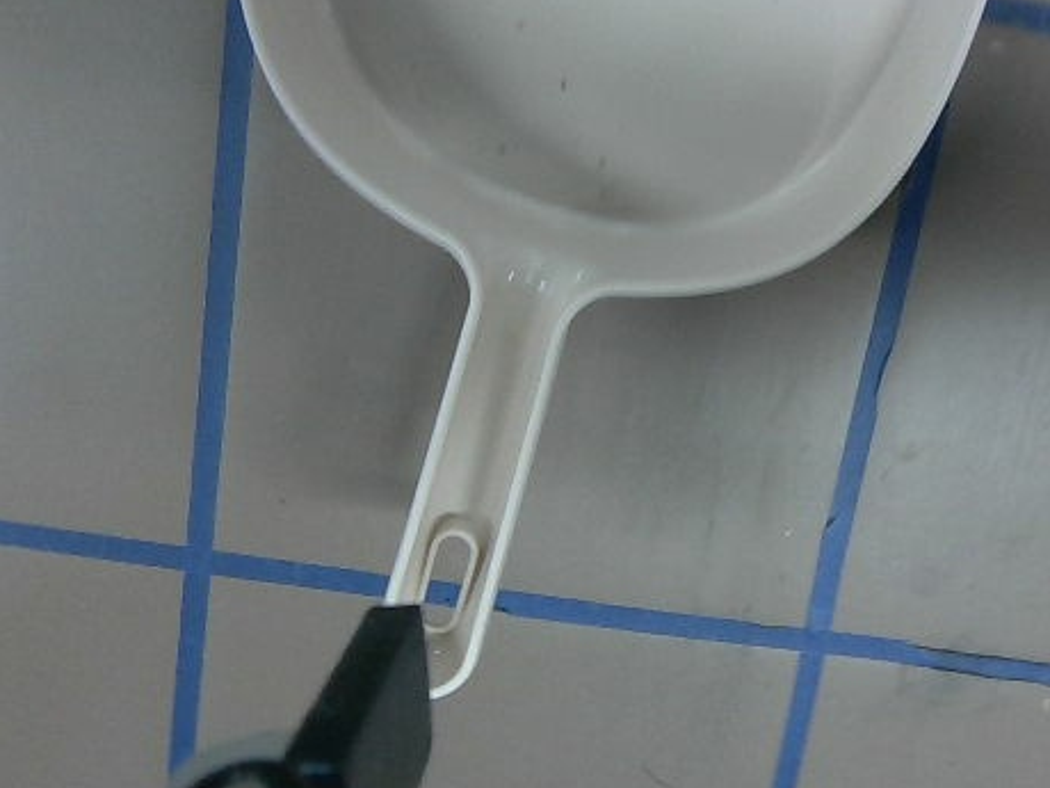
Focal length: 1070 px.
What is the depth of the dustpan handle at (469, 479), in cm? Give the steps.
True span: about 3.0 cm
Opposite edges: (424, 467), (521, 494)
Apparent span = sqrt((521 - 424)^2 + (494 - 467)^2) = 101 px
Distance from the camera = focal length * true span / apparent span = 1070 * 3.0 / 101 = 31.8 cm
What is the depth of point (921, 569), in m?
0.417
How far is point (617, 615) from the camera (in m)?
0.415
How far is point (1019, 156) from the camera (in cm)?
38.2
